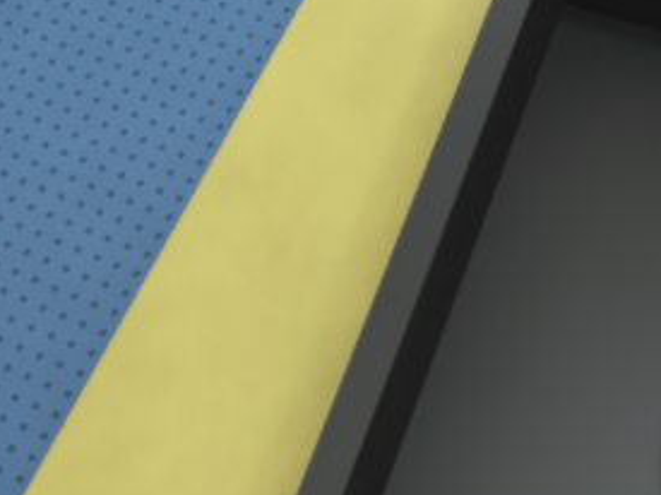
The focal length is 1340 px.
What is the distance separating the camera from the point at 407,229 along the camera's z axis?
391 millimetres

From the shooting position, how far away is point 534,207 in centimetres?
46.7

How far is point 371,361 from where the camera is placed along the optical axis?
0.377 meters

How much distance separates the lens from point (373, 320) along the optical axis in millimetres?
382
